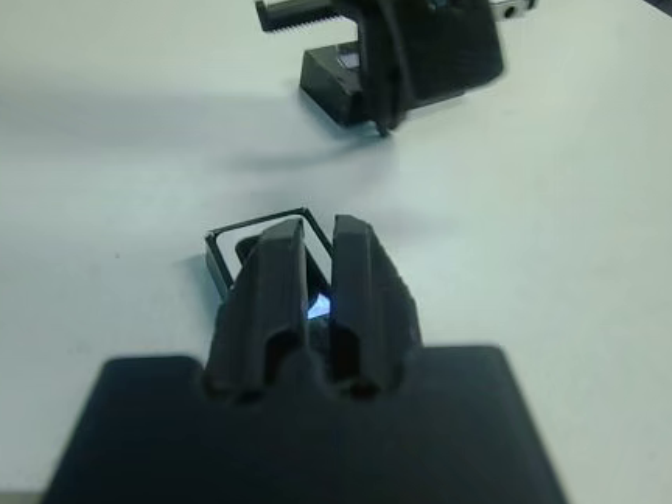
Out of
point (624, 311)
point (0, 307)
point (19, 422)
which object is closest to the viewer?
point (19, 422)

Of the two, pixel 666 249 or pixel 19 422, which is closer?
pixel 19 422

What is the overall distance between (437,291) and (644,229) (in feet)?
0.498

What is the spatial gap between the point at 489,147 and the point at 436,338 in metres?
0.162

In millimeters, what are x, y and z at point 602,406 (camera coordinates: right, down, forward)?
(113, 65, 200)

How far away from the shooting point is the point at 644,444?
7.58 inches

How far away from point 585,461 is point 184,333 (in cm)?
16.5

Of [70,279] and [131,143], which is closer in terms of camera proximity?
[70,279]

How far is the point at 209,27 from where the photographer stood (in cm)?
35.0

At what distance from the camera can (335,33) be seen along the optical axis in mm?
383

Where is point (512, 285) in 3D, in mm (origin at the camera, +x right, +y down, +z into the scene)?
(89, 17, 236)

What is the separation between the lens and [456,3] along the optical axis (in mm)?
205

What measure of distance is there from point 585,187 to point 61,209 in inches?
11.94

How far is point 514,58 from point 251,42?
23.0 cm

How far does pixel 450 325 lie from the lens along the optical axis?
21.3 cm

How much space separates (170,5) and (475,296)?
32.3cm

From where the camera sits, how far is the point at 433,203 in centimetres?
26.7

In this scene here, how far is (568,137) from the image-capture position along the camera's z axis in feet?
1.109

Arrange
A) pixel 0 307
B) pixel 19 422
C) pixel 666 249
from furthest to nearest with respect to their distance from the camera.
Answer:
1. pixel 666 249
2. pixel 0 307
3. pixel 19 422

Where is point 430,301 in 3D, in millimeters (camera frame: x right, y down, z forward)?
(44, 23, 220)

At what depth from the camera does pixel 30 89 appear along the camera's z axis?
0.262m

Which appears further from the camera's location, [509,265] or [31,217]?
[509,265]

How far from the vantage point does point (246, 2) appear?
1.278 feet
